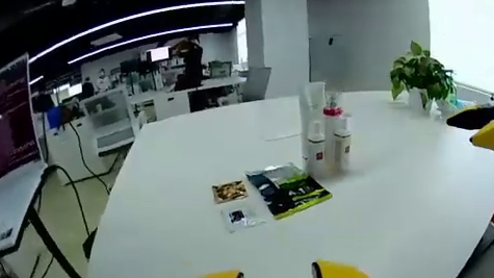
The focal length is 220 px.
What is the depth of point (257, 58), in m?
2.90
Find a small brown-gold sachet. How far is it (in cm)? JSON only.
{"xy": [230, 192], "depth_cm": 41.5}
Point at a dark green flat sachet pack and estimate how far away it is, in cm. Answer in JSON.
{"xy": [289, 191], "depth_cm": 40.5}
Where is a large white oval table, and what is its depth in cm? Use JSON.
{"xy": [180, 258], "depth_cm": 26.8}
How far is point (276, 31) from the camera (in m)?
2.64
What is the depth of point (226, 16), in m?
4.74
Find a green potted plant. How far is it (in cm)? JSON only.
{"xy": [420, 75], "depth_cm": 85.6}
